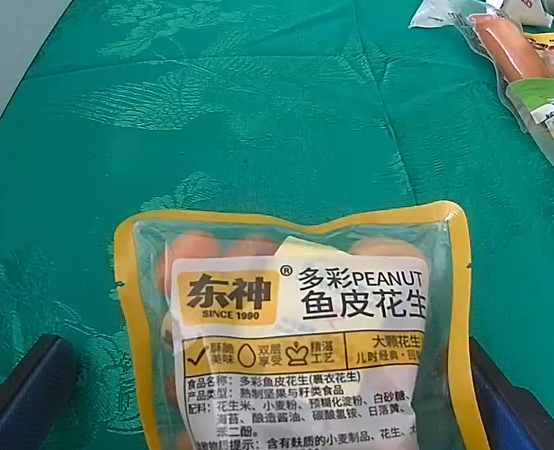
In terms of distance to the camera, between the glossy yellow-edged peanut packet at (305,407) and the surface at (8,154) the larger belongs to the surface at (8,154).
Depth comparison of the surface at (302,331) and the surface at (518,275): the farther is the surface at (518,275).
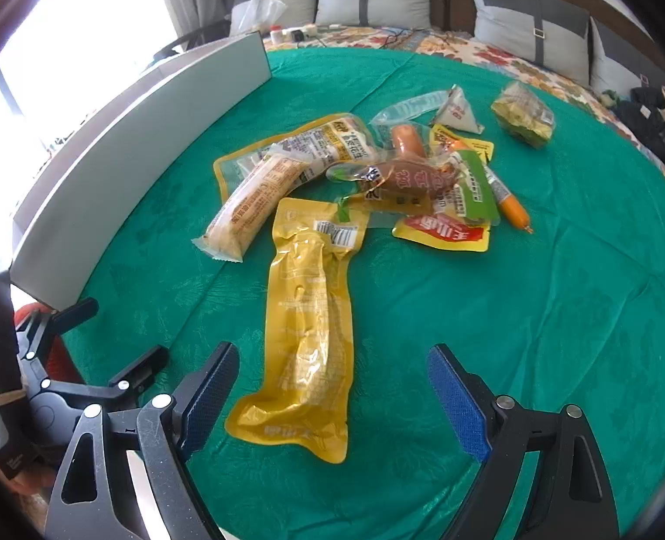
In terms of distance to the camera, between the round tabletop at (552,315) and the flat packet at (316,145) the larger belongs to the flat packet.
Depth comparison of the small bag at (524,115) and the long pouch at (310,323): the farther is the small bag.
